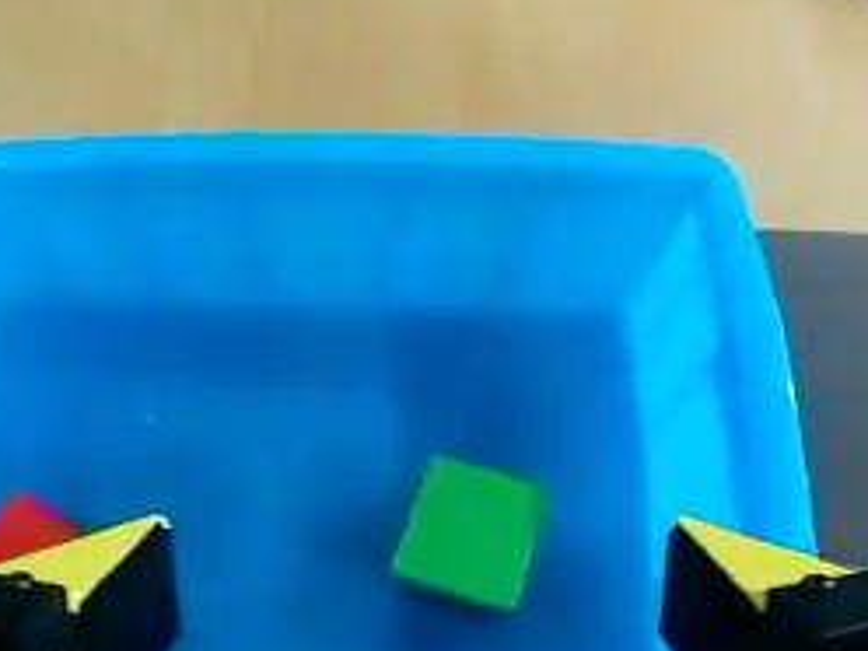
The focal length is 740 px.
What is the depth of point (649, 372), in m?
0.203
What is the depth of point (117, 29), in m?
1.333
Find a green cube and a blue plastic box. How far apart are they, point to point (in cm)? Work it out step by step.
Green cube: at (477, 523), depth ≈ 17.7 cm
Blue plastic box: at (229, 334), depth ≈ 21.5 cm
Offset in the image plane ≈ 8.5 cm
Depth offset = 21.5 - 17.7 = 3.8 cm
Straight-line distance = √(offset in the image plane² + depth offset²) = √(8.5² + 3.8²) = 9.3 cm
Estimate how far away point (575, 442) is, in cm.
20.6
